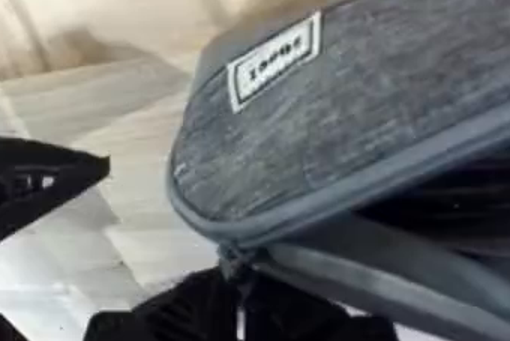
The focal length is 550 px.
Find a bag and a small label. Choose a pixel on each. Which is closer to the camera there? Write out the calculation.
Bag: pixel (419, 167), depth ≈ 12.8 cm
Small label: pixel (293, 48), depth ≈ 17.3 cm
Compare the depths: 12.8 < 17.3
Closer to the camera: bag
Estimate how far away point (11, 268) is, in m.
0.354
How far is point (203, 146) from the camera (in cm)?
18.9
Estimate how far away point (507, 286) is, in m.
0.183
